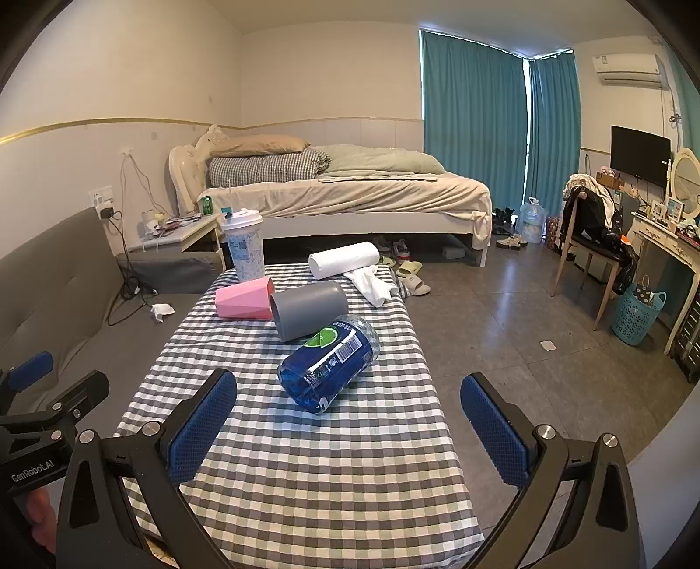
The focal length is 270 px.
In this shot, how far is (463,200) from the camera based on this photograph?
156.2 cm

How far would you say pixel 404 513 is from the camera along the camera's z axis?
0.554ft

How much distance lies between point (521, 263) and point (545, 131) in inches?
84.92

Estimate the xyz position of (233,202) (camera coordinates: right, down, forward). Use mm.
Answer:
(-748, -586, 1545)

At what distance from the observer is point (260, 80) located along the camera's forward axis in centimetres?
227.4

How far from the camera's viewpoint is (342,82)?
237.5 centimetres

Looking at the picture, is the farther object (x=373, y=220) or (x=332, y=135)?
(x=332, y=135)

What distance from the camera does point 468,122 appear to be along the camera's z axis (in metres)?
2.607

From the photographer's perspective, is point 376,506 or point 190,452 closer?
point 190,452

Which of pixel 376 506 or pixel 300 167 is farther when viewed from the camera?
pixel 300 167

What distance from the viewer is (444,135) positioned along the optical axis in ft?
8.862

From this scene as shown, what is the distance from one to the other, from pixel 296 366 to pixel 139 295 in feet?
3.576

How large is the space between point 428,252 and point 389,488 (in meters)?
1.998

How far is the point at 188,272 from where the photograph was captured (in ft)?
3.005

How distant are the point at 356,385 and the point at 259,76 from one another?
3439mm

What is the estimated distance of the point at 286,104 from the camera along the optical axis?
8.080 feet

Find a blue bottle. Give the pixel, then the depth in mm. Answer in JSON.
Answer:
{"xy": [328, 361], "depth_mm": 261}

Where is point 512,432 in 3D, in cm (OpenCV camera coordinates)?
(5.2, 4.5, 6.7)
